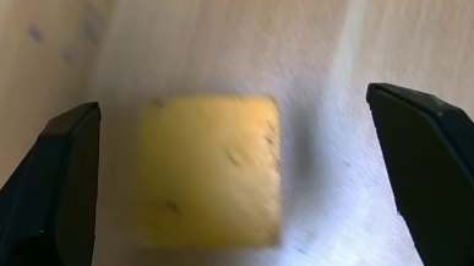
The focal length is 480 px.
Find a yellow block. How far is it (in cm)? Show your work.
Position in the image: (207, 148)
Endpoints: (209, 97), (209, 247)
Size in pixels = 247 - 97 = 150 px
True size ~ 4.0 cm
Distance from the camera = focal length * true size / size in pixels = 480 * 4.0 / 150 = 12.8 cm
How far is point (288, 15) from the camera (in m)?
0.178
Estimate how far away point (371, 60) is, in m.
0.175
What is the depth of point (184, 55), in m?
0.177
